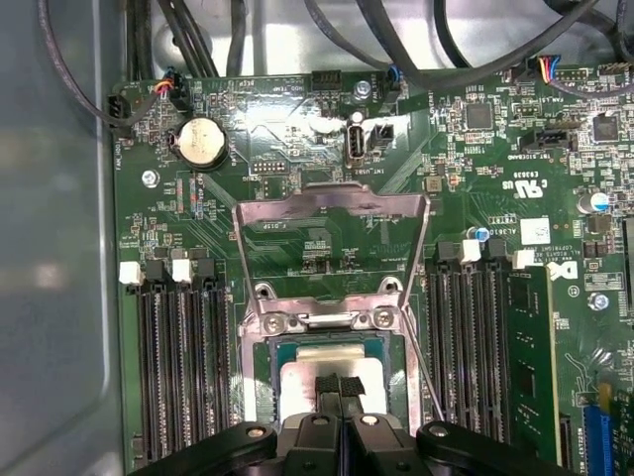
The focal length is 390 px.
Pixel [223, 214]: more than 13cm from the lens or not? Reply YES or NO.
YES
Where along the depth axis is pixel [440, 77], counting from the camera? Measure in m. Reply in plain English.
The range from the camera to pixel [440, 77] is 0.164m.
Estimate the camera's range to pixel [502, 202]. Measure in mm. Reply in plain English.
The camera is separated from pixel [502, 202] by 175mm.
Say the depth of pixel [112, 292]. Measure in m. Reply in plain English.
In this image, the depth of pixel [112, 292] is roughly 0.167m.
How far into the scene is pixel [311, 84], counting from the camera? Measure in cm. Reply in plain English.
Pixel [311, 84] has a depth from the camera of 17.4cm.
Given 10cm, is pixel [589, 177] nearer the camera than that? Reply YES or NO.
NO
